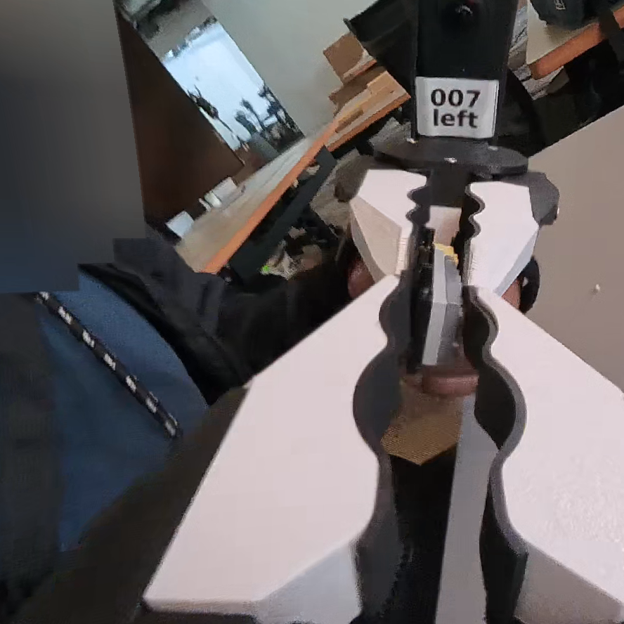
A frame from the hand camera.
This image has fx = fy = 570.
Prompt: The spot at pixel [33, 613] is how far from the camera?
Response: 6.9cm.

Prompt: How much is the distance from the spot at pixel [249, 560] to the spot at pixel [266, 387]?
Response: 3.3cm.

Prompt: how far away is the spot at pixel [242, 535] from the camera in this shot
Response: 7.4cm.

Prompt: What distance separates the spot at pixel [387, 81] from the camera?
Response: 299.3cm.

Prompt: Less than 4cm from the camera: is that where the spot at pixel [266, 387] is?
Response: Nope.

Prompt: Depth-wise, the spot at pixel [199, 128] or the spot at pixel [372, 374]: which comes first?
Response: The spot at pixel [372, 374].

